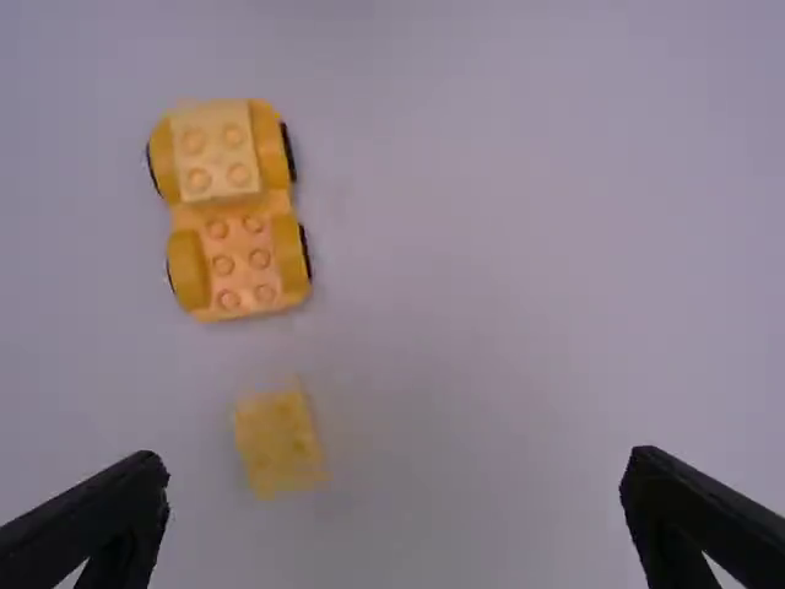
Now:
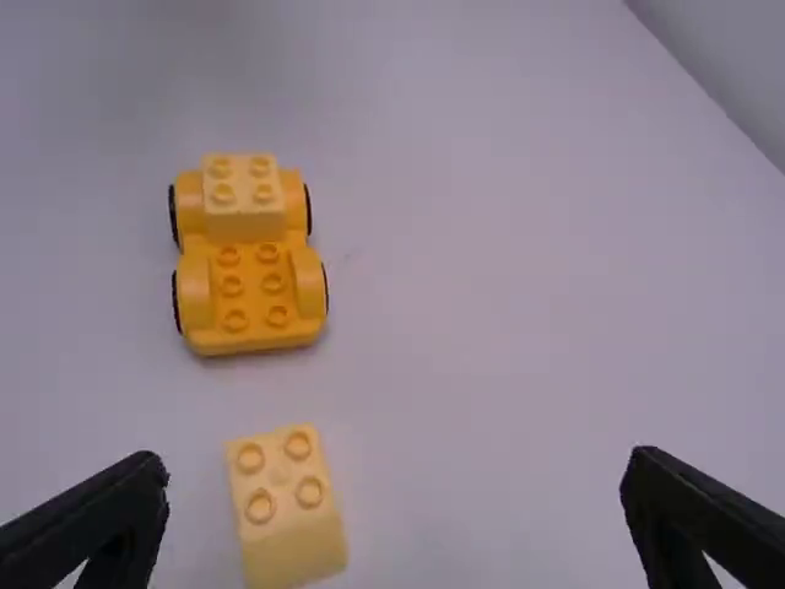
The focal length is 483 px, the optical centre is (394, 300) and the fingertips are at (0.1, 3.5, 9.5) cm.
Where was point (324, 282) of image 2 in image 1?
[303, 255]
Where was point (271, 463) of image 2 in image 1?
[267, 429]
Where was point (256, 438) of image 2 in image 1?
[254, 410]
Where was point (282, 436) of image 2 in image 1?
[275, 406]
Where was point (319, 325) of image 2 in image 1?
[304, 298]
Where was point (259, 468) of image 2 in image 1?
[257, 433]
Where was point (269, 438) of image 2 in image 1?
[264, 410]
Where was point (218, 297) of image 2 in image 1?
[211, 275]
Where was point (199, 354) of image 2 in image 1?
[203, 319]
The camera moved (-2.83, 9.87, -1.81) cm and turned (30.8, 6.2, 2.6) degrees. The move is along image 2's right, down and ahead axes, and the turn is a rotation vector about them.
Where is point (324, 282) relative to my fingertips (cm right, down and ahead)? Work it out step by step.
Same point in image 1: (303, 255)
Lens distortion: small
Without the rotation = (303, 255) rotated by (-30.8, -6.2, -2.6) degrees = (238, 540)
Disparity in y = 540 − 282 = 258 px
Pixels from centre = 540 − 300 = 240 px
Depth = (focal length × move down − pixels from centre × move ahead) / disparity = (483 × 9.87 − 240 × (-1.81)) / 258 = (4767.21 − (-434.4)) / 258 = 5201.61 / 258 = 20.2 cm
Right of the camera = (x − centre x) × depth / focal length = (324 − 394) × 20.2 / 483 = -2.9 cm
Down from the camera = (y − centre y) × depth / focal length = (282 − 300) × 20.2 / 483 = -0.8 cm
From the fingertips = (right, down, depth) − fingertips = (-2.9, -0.8, 20.2) − (0.1, 3.5, 9.5) = (-3.0, -4.3, 10.7) cm
If I closed now, would that point be between the fingertips? no
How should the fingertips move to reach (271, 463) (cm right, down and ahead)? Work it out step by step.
Same point in image 1: (267, 429)
Lens distortion: small
Without the rotation = (267, 429) rotated by (-30.8, -6.2, -2.6) degrees = (160, 824)
Disparity in y = 824 − 463 = 361 px
Pixels from centre = 824 − 300 = 524 px
Depth = (focal length × move down − pixels from centre × move ahead) / disparity = (483 × 9.87 − 524 × (-1.81)) / 361 = (4767.21 − (-948.44)) / 361 = 5715.65 / 361 = 15.8 cm
Right of the camera = (x − centre x) × depth / focal length = (271 − 394) × 15.8 / 483 = -4.0 cm
Down from the camera = (y − centre y) × depth / focal length = (463 − 300) × 15.8 / 483 = 5.3 cm
From the fingertips = (right, down, depth) − fingertips = (-4.0, 5.3, 15.8) − (0.1, 3.5, 9.5) = (-4.1, 1.8, 6.3) cm
If I closed now, would that point be between the fingertips? no
